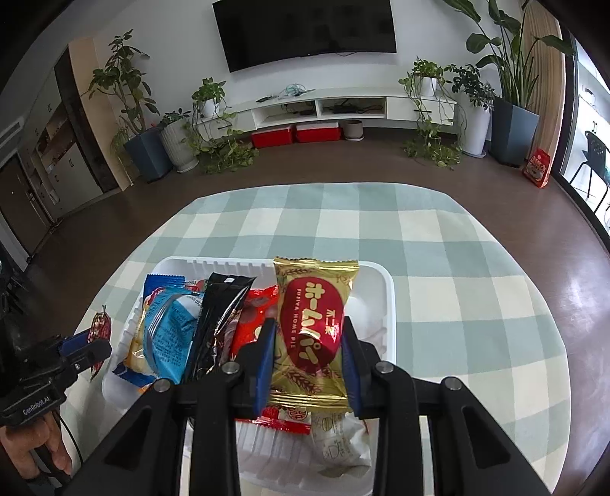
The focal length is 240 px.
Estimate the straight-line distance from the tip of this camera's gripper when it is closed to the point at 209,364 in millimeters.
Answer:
83

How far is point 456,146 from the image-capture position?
53.88 inches

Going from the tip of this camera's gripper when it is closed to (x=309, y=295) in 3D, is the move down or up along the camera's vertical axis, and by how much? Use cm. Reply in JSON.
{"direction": "up", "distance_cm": 2.1}

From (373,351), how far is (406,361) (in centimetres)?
11.0

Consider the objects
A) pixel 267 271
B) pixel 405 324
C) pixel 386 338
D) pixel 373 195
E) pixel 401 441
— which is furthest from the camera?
pixel 373 195

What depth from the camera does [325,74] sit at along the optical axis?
1.41 meters

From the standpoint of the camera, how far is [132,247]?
49.96 inches

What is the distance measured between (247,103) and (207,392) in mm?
2053

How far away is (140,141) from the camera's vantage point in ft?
5.01

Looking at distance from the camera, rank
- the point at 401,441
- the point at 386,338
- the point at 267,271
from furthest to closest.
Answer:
1. the point at 267,271
2. the point at 386,338
3. the point at 401,441

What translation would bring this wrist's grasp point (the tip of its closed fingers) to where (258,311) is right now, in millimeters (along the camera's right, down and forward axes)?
(-39, 1, 54)

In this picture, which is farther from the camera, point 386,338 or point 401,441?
point 386,338

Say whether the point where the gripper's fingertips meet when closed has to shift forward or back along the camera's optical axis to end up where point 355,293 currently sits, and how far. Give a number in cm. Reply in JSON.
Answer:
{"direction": "forward", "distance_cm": 9.0}

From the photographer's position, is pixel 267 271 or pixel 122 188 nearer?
pixel 267 271

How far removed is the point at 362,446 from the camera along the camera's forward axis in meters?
0.11

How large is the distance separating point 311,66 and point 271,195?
5.876ft

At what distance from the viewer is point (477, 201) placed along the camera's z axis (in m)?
1.02

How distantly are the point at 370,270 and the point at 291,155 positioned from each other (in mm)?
1618

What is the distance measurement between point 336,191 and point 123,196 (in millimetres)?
2769

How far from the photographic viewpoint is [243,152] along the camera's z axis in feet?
5.41

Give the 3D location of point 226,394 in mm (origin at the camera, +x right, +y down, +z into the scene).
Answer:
(-26, 42, 64)

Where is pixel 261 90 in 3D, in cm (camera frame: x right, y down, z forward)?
(-37.7, -147.1, 154.8)

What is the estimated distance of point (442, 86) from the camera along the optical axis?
1113 mm

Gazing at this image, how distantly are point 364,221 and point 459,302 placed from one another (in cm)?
15.4

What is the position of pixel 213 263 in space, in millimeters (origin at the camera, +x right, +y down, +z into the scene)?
(-103, -2, 246)

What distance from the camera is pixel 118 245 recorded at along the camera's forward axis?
4.397 feet

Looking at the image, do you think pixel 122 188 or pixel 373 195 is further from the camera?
pixel 122 188
